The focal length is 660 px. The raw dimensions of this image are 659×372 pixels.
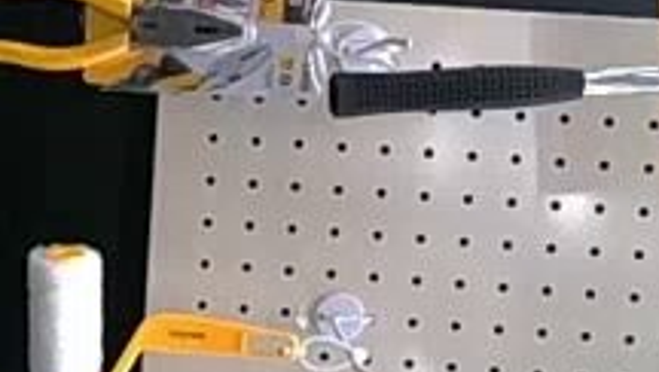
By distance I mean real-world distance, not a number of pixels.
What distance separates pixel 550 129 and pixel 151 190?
276mm

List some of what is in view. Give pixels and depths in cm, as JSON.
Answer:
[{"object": "hammer", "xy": [535, 86], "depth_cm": 37.3}]

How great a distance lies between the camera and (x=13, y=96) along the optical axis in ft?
1.49

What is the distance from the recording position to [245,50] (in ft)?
1.21

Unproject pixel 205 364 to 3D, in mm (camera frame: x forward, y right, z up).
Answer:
(456, -87, -125)

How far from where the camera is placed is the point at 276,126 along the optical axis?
0.45m

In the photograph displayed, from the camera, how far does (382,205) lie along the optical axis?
18.16 inches

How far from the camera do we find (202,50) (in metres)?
0.36

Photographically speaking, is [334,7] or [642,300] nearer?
[334,7]

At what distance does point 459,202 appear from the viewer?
467 millimetres

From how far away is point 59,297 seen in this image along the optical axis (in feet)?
1.15

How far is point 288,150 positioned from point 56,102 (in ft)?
0.57

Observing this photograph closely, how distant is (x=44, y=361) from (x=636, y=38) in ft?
1.40

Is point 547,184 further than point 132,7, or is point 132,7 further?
point 547,184

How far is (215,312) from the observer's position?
45.4cm

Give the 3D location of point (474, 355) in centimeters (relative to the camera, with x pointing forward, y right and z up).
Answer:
(47.6, 9.6, -11.6)

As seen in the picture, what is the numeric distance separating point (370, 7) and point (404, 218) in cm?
14.3

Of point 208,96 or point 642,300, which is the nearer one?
point 208,96
